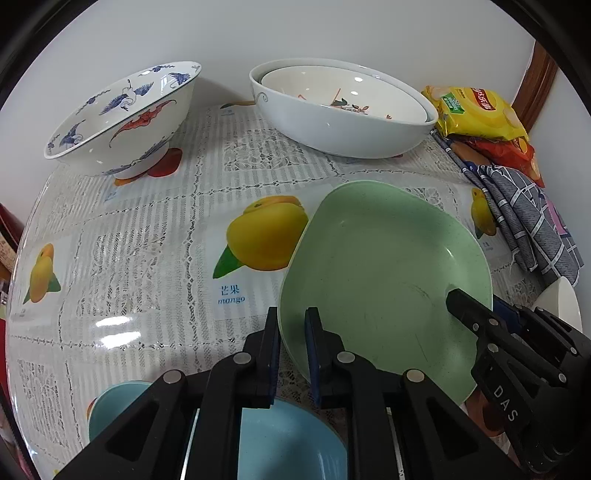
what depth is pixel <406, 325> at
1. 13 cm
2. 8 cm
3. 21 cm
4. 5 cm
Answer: 1
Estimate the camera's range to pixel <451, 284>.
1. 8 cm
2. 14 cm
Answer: 2
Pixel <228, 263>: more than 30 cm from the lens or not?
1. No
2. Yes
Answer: 1
